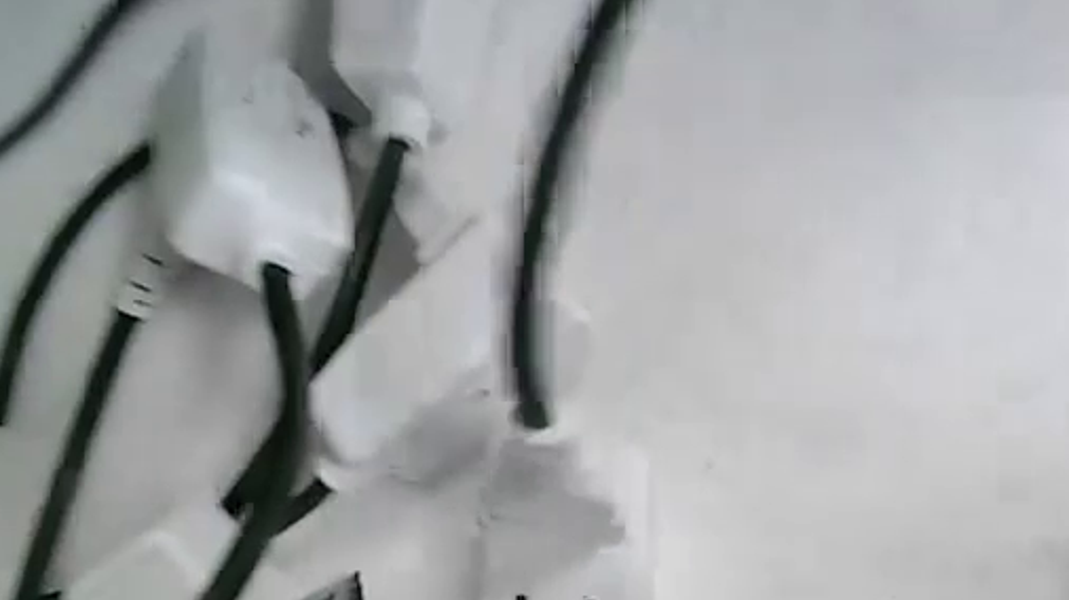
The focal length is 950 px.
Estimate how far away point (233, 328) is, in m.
0.204
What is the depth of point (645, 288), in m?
0.183
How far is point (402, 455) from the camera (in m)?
0.175
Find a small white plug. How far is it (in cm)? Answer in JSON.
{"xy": [246, 176], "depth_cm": 15.1}
